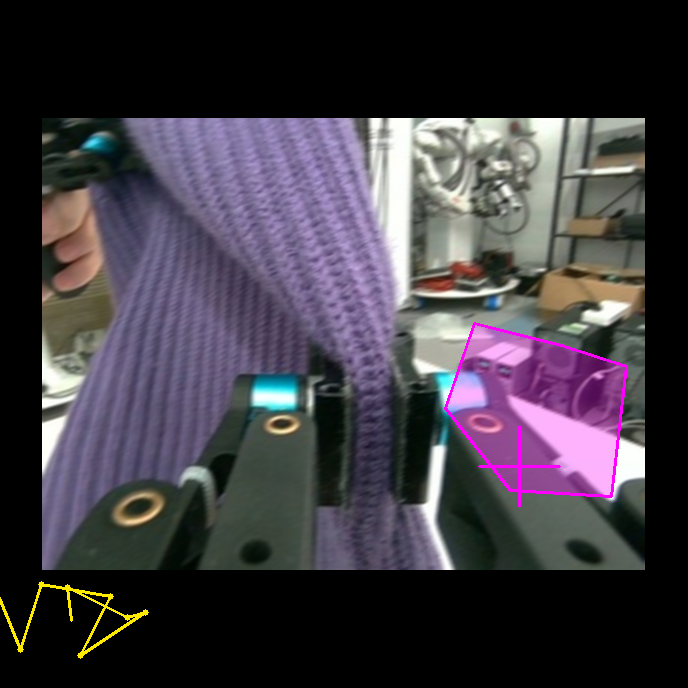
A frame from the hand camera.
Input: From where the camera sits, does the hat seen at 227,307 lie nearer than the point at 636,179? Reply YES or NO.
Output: YES
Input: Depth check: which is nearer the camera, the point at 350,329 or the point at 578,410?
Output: point at 350,329
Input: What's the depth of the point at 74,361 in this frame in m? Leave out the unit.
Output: 2.02
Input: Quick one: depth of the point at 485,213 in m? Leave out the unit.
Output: 2.84
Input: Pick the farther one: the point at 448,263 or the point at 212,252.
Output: point at 448,263
